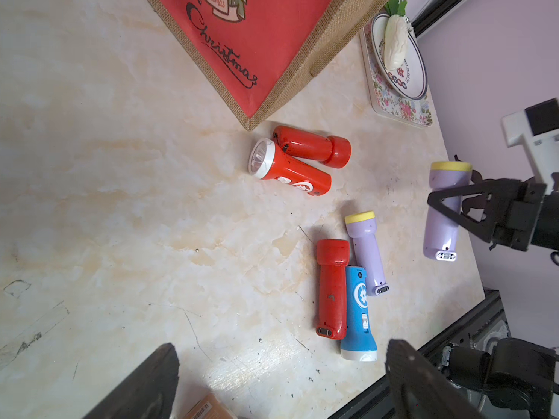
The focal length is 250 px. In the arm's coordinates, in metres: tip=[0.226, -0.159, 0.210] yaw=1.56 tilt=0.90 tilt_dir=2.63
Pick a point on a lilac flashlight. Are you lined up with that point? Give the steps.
Lilac flashlight: pixel (361, 224)
Where the gripper would land, going straight down: (181, 319)
Error right in the image ≈ 0.240 m
Error up in the image ≈ 0.117 m
Image right, in the arm's axes = (cos(yaw), sin(yaw)) = (cos(1.56), sin(1.56)) = (0.011, 1.000)
Image up, in the arm's axes = (-sin(yaw), cos(yaw)) = (-1.000, 0.011)
Move = error right × image right + error up × image up = 0.240 × (0.011, 1.000) + 0.117 × (-1.000, 0.011) = (-0.114, 0.241) m
Goal = tip + move = (0.226, -0.159) + (-0.114, 0.241) = (0.112, 0.082) m
Length of the move = √((-0.114)² + 0.241²) = 0.267 m
Lined up (within 0.02 m)? 0.267 ≥ 0.02, so no
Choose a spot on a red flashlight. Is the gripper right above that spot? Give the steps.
Red flashlight: pixel (334, 249)
Where the gripper would land, going straight down: (181, 319)
Error right in the image ≈ 0.181 m
Error up in the image ≈ 0.076 m
Image right, in the arm's axes = (cos(yaw), sin(yaw)) = (cos(1.56), sin(1.56)) = (0.011, 1.000)
Image up, in the arm's axes = (-sin(yaw), cos(yaw)) = (-1.000, 0.011)
Move = error right × image right + error up × image up = 0.181 × (0.011, 1.000) + 0.076 × (-1.000, 0.011) = (-0.074, 0.182) m
Goal = tip + move = (0.226, -0.159) + (-0.074, 0.182) = (0.152, 0.023) m
Length of the move = √((-0.074)² + 0.182²) = 0.196 m
Lined up (within 0.02 m)? 0.196 ≥ 0.02, so no
